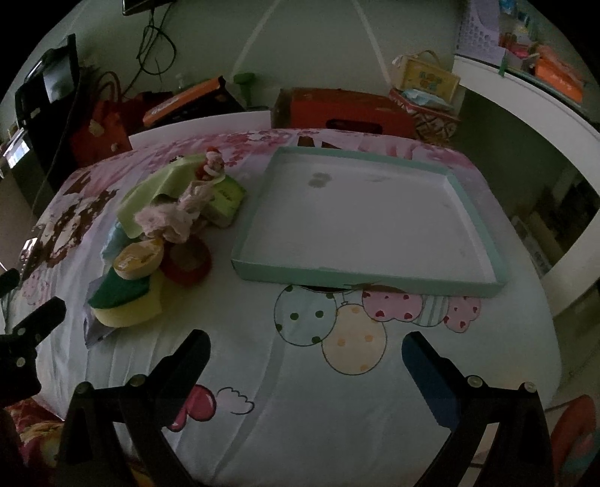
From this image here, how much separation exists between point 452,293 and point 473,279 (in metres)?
0.050

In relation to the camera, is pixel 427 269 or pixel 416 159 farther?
pixel 416 159

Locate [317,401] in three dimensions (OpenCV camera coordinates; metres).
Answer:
(0.011, 0.107, 0.157)

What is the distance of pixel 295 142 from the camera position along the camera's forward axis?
0.406 m

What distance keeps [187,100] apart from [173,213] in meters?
0.448

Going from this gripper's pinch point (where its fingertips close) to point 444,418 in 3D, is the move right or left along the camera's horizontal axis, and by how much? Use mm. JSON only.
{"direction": "right", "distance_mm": 50}

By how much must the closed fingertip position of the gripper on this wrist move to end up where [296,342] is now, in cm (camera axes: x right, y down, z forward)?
(-0.7, 3.0, 5.8)

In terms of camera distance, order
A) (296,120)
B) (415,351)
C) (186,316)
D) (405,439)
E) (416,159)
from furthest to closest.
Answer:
(296,120)
(416,159)
(186,316)
(405,439)
(415,351)

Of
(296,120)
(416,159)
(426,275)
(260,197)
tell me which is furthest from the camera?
(296,120)

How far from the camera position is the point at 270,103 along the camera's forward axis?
659 millimetres

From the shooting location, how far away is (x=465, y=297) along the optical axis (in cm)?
21.0

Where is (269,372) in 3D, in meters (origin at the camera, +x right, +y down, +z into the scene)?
(-0.028, 0.088, 0.171)

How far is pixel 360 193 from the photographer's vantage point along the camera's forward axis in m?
0.303

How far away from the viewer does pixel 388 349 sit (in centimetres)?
18.2

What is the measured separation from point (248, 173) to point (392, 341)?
30.8cm

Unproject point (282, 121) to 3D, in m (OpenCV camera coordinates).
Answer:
(-0.057, -0.371, 0.518)

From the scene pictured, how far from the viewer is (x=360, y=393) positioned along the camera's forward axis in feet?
0.526

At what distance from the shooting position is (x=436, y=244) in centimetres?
25.1

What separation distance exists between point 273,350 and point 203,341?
94mm

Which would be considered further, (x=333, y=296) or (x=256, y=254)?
(x=256, y=254)

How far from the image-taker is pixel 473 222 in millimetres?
259

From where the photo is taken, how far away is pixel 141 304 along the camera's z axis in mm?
150

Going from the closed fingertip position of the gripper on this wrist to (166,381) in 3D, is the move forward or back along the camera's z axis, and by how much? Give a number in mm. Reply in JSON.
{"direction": "back", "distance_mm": 65}

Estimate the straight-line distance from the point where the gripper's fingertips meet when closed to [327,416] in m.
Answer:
0.085

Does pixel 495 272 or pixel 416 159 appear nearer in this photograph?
pixel 495 272

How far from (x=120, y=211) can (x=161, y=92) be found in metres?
0.675

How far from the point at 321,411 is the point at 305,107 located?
60.1 cm
